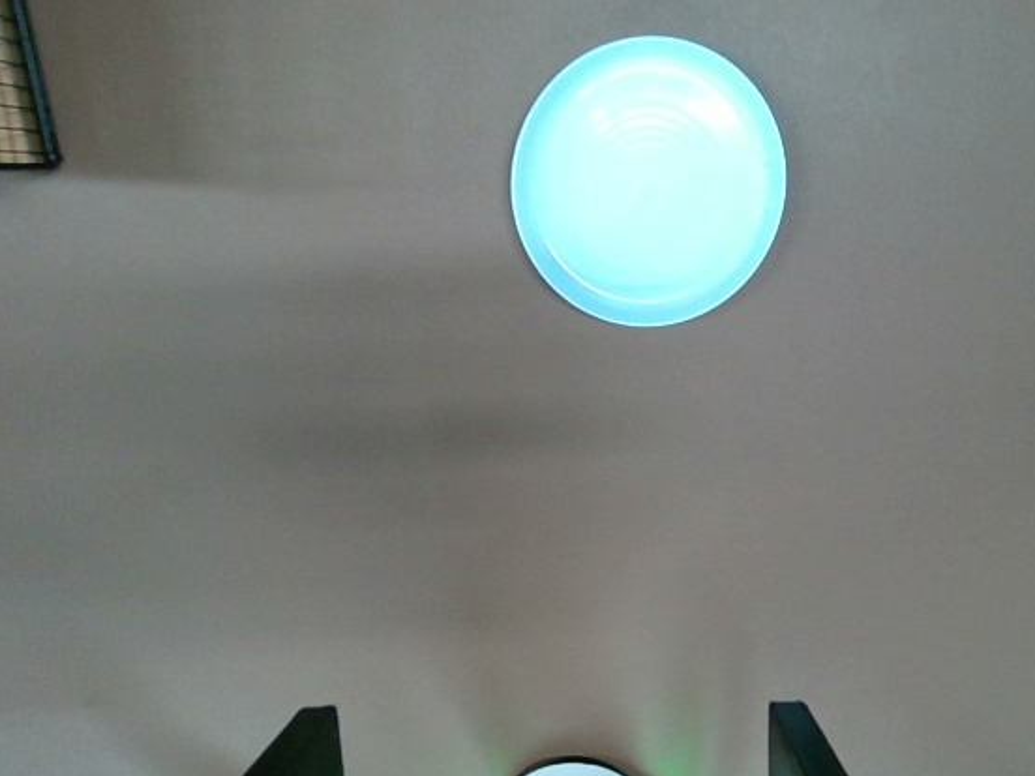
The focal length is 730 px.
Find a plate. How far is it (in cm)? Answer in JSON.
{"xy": [649, 182], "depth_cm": 49.6}
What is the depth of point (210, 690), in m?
0.656
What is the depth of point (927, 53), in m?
0.466
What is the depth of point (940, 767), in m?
0.693
